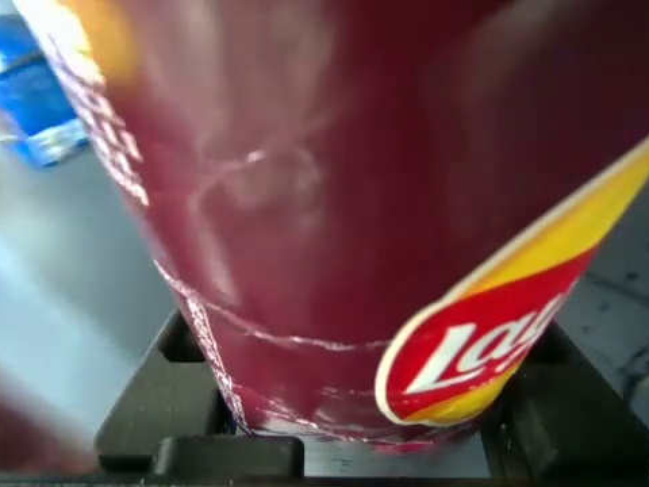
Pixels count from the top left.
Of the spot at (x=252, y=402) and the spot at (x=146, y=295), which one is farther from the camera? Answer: The spot at (x=146, y=295)
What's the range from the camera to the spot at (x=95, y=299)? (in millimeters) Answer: 308 mm
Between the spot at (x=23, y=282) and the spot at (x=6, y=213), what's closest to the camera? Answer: The spot at (x=23, y=282)
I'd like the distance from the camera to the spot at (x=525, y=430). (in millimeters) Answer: 77 mm
